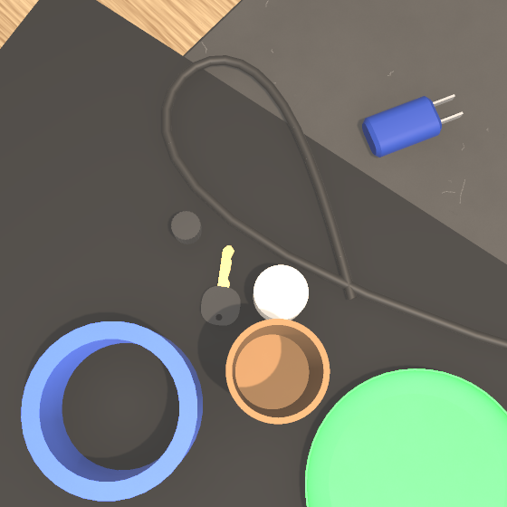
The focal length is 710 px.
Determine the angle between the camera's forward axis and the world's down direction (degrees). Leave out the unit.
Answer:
10
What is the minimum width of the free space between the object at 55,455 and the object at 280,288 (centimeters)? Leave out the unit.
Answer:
5.2
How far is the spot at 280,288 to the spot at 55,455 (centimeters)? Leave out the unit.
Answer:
15.6
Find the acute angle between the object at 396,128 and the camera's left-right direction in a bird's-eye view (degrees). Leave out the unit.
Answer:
21
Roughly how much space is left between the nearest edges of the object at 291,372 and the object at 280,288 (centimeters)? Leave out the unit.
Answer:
0.4
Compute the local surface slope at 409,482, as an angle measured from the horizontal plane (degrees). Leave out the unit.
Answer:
0
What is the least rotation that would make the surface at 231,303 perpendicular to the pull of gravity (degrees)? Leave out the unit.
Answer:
0
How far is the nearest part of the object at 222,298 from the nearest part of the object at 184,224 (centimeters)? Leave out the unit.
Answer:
1.7
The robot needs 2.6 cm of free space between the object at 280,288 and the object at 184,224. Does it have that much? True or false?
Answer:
True
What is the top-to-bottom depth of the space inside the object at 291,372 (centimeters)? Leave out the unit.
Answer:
8.0
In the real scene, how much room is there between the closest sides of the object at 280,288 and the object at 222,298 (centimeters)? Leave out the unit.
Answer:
0.8
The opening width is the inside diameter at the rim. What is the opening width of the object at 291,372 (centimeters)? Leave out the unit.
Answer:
4.6
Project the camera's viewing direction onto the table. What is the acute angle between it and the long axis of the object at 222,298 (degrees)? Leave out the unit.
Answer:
4
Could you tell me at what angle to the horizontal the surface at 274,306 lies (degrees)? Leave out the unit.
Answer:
0
